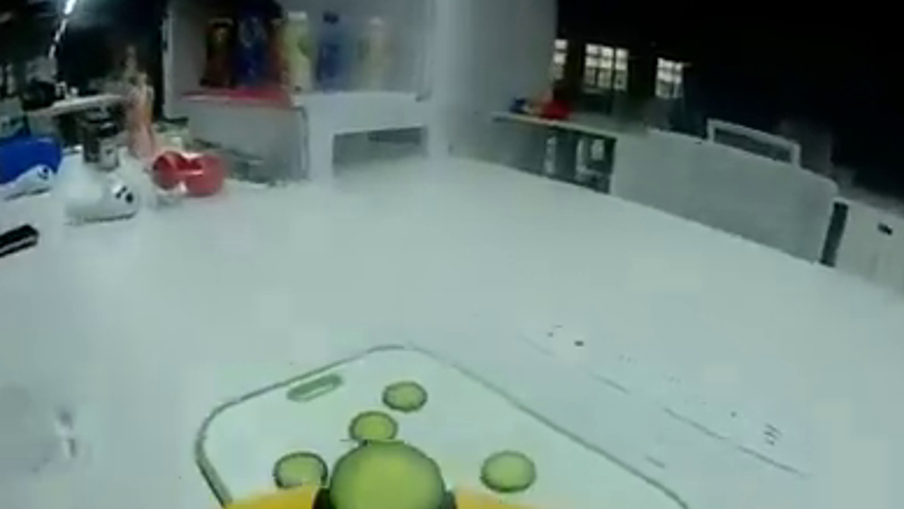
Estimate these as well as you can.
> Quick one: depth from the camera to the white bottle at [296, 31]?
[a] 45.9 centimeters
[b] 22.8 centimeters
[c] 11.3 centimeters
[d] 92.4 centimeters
d
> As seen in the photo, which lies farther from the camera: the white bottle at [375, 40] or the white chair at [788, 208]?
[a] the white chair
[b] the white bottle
b
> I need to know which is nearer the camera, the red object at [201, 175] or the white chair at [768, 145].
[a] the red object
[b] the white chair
a
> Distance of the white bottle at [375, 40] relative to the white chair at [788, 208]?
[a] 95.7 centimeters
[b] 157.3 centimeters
a
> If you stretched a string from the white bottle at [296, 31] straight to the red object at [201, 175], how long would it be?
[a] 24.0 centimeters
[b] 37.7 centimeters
b
